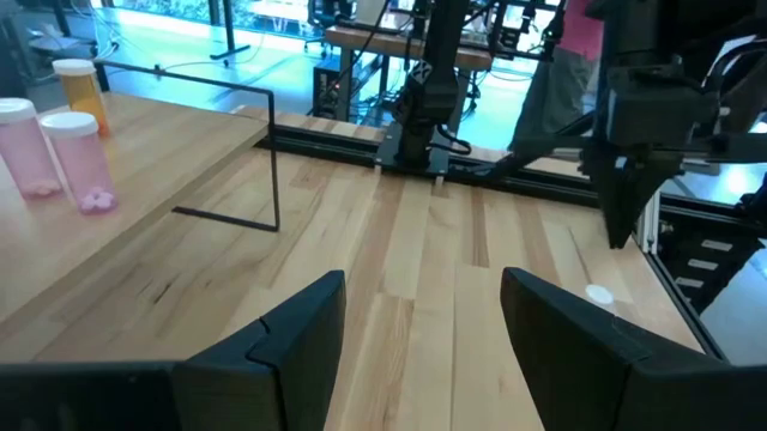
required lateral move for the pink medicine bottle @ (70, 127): Left
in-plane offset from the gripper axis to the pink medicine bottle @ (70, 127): 19.7 cm left, 2.9 cm up
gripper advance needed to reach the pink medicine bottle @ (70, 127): 13.2 cm
